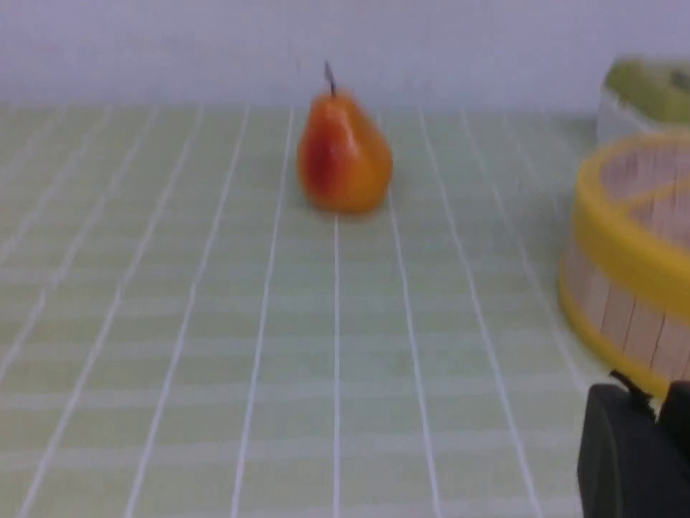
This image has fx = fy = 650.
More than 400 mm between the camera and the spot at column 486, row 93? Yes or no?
Yes.
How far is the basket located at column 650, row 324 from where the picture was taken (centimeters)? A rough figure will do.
Approximately 34 cm.
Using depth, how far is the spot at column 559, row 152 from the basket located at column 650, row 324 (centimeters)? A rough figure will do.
About 35 cm apart.
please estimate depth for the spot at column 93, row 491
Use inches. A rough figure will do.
About 12 in from the camera.
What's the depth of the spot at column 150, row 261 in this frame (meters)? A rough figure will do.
Estimated at 0.47 m.
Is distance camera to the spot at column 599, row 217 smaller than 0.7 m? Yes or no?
Yes.
